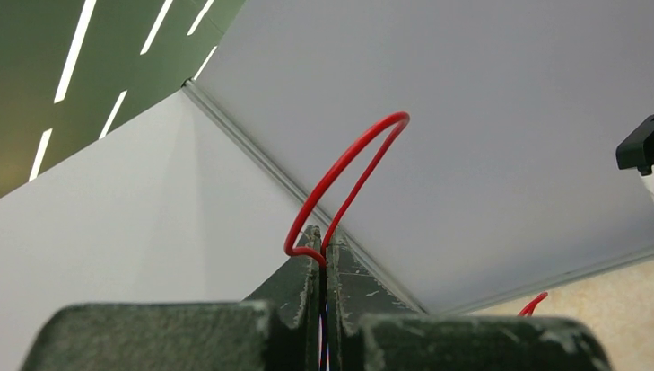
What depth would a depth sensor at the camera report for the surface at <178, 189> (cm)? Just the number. 87.1
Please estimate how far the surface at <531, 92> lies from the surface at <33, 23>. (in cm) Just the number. 279.4
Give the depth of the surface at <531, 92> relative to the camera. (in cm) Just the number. 73.9
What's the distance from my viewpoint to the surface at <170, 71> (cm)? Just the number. 375.5
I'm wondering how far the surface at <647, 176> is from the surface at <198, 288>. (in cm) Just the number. 74.7
